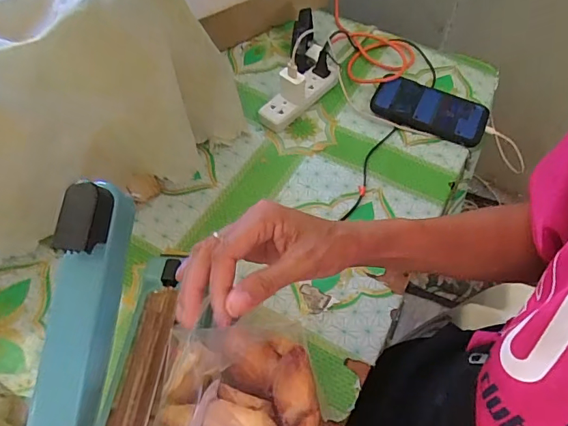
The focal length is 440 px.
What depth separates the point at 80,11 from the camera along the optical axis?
1.301ft

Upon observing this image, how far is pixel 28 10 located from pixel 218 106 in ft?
0.761

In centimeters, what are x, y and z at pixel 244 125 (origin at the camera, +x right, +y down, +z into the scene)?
(-5.6, -12.7, 64.2)

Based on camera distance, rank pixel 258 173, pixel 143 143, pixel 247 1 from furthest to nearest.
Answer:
pixel 247 1
pixel 258 173
pixel 143 143

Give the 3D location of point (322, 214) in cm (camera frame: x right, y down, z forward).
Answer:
(5.1, 0.2, 56.8)

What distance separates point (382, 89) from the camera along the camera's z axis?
2.136 ft

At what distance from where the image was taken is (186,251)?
0.552m

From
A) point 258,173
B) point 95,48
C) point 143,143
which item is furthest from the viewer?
point 258,173

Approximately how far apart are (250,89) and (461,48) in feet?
1.984

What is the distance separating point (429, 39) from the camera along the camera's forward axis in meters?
0.980

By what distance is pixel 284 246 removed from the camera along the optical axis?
0.306m

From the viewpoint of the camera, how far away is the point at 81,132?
1.453 feet

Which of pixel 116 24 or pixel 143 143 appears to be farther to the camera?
pixel 143 143

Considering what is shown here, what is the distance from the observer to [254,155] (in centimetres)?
61.5

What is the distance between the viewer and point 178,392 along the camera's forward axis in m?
0.342

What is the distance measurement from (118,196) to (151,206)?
0.915 feet

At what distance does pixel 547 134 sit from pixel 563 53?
231 mm

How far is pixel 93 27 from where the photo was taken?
410 mm

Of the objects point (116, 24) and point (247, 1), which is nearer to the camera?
point (116, 24)

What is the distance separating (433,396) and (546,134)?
40.96 inches

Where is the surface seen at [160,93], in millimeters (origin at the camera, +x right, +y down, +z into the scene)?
(-130, -128, 482)

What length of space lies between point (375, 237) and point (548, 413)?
0.166 meters

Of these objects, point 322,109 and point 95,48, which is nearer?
point 95,48
